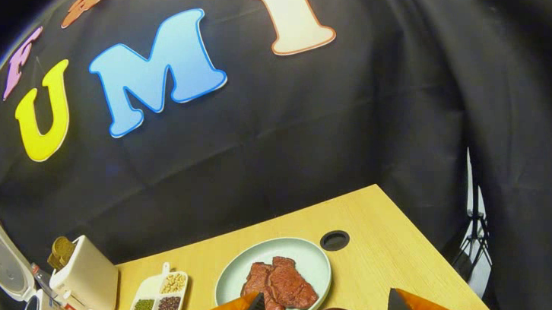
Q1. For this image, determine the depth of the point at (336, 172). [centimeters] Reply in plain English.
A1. Close to 63.1 centimeters.

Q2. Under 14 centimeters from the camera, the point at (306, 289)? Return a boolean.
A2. False

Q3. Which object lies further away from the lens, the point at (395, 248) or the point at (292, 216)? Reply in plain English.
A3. The point at (292, 216).

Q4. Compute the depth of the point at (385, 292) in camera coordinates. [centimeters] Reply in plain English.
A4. Maybe 25.6 centimeters.

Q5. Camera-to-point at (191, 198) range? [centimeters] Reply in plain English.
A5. 62.7 centimeters or so.

